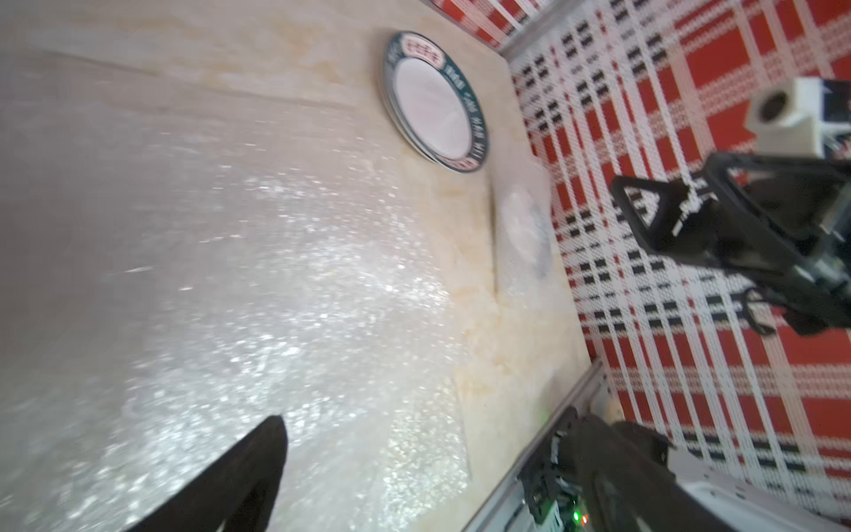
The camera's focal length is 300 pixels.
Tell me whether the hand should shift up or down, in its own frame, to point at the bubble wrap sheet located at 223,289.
Down.

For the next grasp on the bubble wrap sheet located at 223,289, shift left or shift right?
Left.

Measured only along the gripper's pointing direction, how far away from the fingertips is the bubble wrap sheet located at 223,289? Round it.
13 cm.

